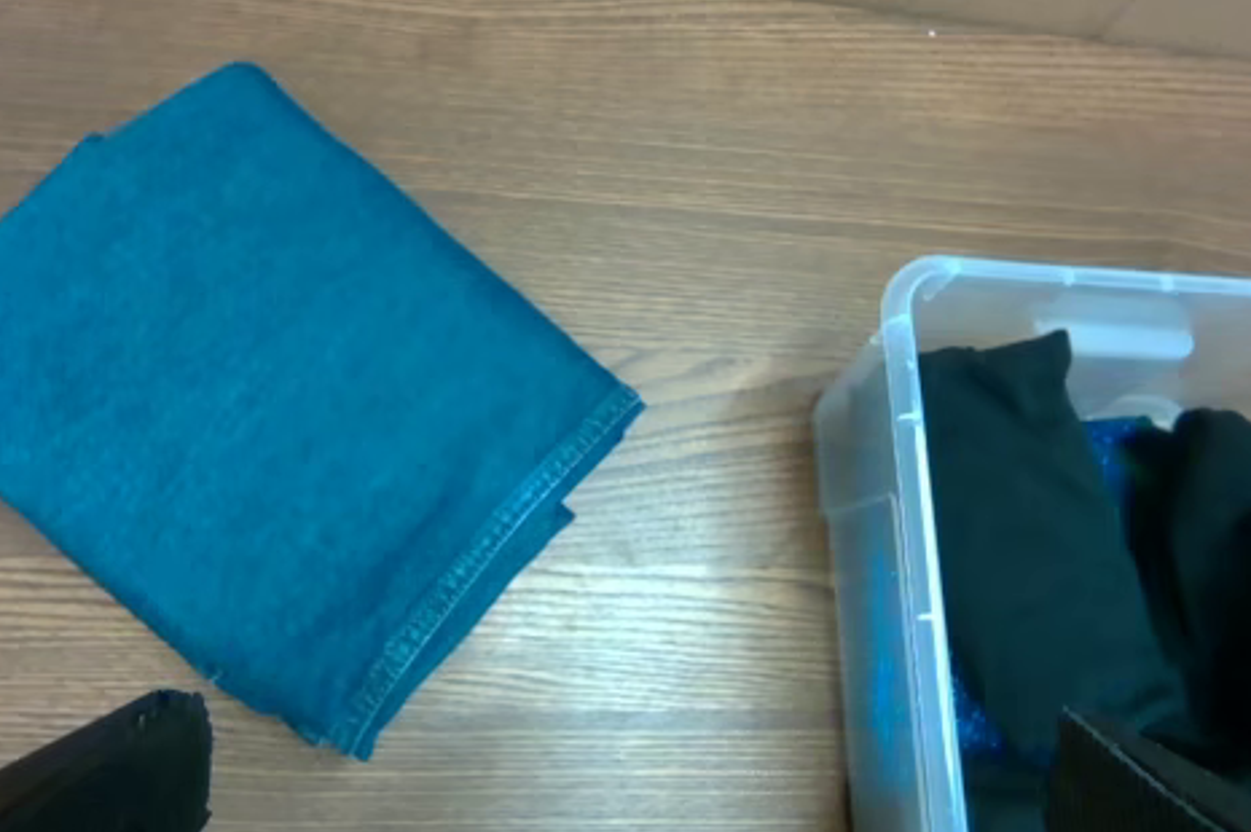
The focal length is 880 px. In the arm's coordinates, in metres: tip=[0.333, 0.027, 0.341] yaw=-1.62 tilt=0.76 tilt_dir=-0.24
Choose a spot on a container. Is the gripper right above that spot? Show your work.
Container: at (1158, 291)
Going straight down, the gripper lands at: (493, 700)
Offset right in the image ≈ 0.286 m
Offset up in the image ≈ 0.183 m
Image right, in the arm's axes = (cos(yaw), sin(yaw)) = (cos(-1.62), sin(-1.62)) = (-0.049, -0.999)
Image up, in the arm's axes = (-sin(yaw), cos(yaw)) = (0.999, -0.049)
Move = offset right × image right + offset up × image up = 0.286 × (-0.049, -0.999) + 0.183 × (0.999, -0.049) = (0.169, -0.295) m
New position = tip + move = (0.333, 0.027) + (0.169, -0.295) = (0.502, -0.268) m
Distance to move = √(0.169² + (-0.295)²) = 0.340 m
Lined up (within 0.02 m)? 0.340 ≥ 0.02, so no
